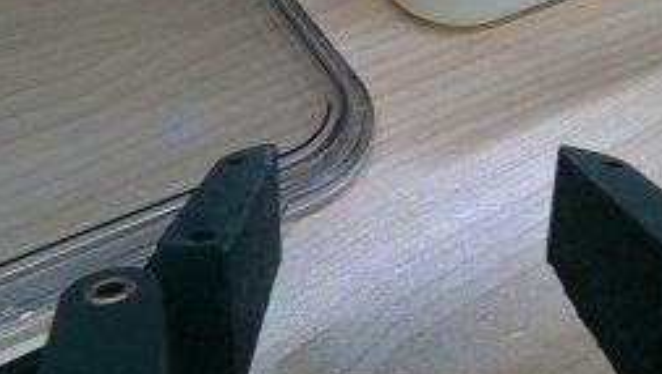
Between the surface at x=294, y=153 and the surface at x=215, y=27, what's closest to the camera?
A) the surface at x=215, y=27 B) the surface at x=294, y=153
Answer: B)
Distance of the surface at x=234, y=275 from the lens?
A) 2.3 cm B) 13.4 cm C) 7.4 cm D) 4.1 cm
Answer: C)
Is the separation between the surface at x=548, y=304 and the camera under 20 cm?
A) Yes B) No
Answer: A)
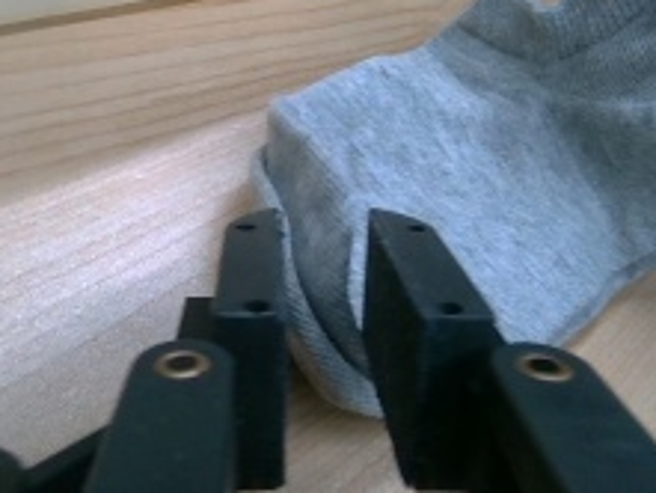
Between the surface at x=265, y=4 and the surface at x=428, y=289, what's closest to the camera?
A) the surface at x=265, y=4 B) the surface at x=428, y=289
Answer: B)
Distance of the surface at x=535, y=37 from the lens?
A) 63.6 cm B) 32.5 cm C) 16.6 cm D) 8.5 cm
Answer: C)
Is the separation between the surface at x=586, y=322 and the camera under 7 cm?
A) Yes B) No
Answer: B)
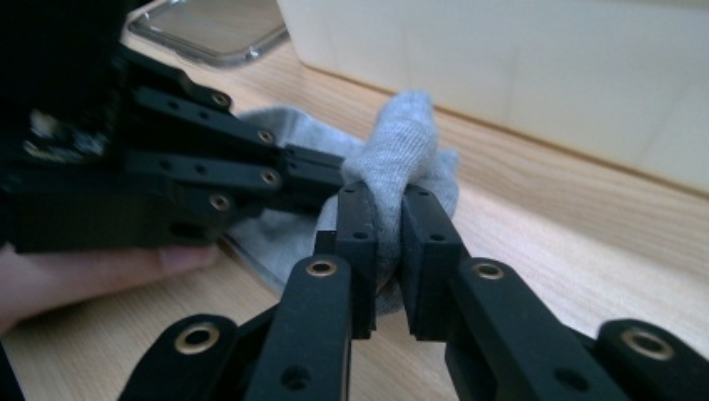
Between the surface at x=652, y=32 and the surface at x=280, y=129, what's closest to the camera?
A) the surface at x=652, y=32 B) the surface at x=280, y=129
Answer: A)
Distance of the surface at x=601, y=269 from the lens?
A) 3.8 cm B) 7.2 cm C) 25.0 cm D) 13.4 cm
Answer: D)
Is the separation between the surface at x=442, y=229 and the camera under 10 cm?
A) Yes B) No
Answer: A)
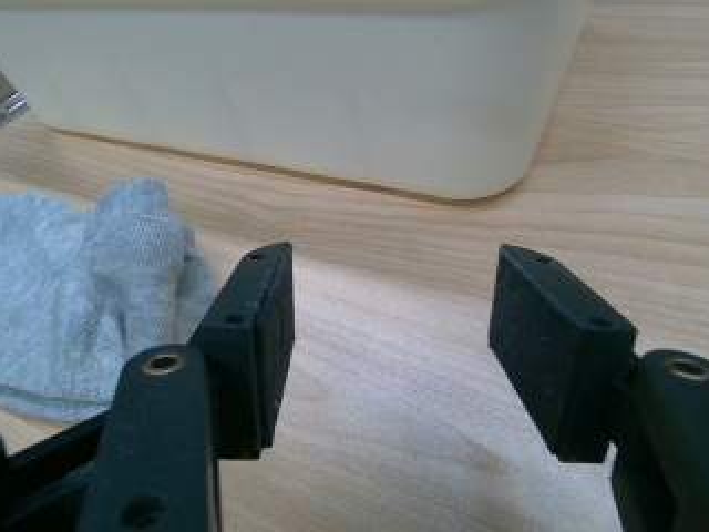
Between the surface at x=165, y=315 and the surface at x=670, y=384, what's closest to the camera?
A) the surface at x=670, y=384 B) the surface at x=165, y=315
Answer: A)
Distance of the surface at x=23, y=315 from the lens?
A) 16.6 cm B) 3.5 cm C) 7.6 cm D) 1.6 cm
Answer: A)
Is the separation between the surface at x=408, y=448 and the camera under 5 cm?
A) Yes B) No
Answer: B)
